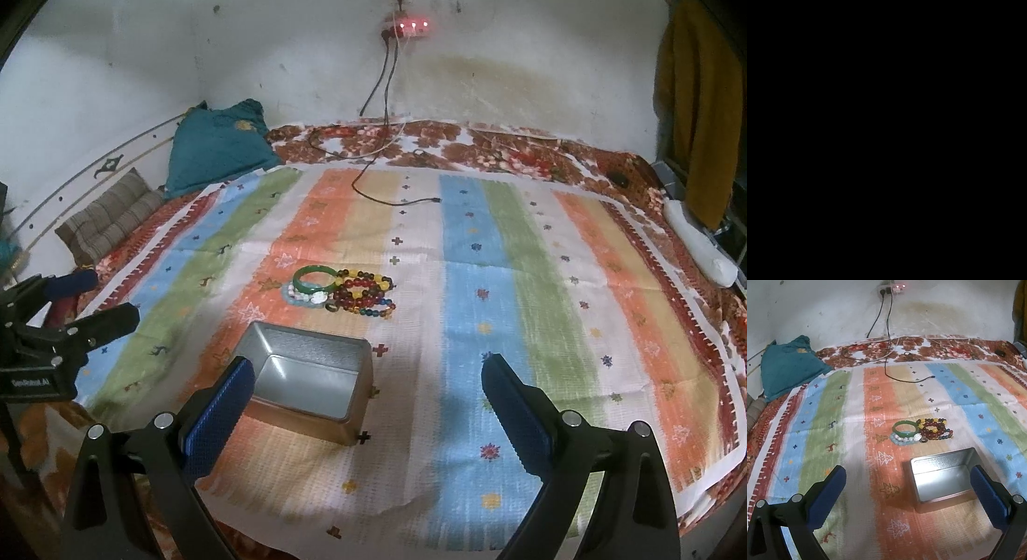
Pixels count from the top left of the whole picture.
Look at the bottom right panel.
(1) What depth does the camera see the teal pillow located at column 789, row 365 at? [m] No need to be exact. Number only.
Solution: 0.70
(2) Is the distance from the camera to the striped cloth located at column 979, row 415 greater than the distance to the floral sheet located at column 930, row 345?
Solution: no
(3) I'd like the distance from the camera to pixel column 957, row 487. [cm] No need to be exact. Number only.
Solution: 27
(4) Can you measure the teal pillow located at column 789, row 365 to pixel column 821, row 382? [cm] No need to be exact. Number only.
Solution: 28
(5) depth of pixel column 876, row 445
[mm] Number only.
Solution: 379
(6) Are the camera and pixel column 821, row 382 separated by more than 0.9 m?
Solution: no
